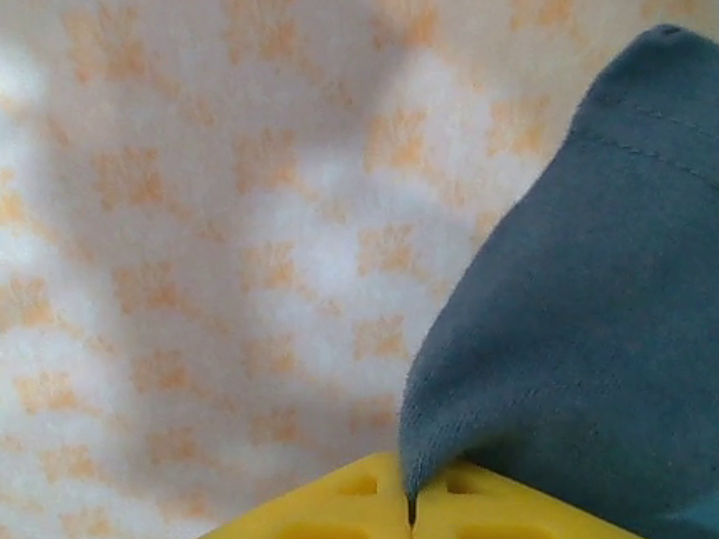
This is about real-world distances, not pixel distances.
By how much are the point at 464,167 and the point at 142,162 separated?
0.23 m

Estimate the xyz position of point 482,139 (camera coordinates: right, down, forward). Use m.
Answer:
(0.091, -0.096, 0.471)

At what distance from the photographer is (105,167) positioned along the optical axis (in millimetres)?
456

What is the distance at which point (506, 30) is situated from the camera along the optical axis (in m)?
0.42

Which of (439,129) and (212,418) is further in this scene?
(212,418)

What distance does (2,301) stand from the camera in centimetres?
51.3

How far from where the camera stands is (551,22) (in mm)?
421

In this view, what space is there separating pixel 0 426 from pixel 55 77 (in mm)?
329

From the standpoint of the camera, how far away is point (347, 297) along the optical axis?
0.55 meters

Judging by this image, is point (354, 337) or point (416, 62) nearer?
point (416, 62)

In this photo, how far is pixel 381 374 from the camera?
1.982 feet

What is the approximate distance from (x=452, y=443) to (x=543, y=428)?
0.062 ft

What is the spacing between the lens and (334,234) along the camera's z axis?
1.669 ft

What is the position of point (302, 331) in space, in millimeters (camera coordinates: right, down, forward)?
(-47, 52, 564)

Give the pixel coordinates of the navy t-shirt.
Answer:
[709,312]

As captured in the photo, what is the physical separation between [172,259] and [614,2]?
36.7 cm

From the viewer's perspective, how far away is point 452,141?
0.47 metres

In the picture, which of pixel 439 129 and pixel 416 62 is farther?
pixel 439 129
